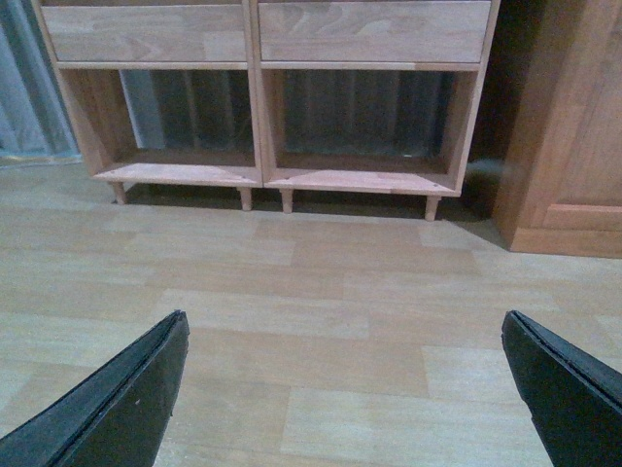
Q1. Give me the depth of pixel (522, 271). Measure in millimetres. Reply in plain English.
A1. Roughly 977 mm.

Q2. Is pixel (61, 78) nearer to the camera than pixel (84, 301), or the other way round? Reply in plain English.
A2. Should be pixel (84, 301).

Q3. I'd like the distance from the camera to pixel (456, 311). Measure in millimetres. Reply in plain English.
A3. It's about 862 mm away.

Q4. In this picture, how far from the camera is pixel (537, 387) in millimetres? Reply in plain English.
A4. Estimated at 87 mm.

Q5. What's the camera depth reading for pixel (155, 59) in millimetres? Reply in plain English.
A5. About 1042 mm from the camera.

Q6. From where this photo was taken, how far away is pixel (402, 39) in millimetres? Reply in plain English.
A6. 944 mm, roughly.

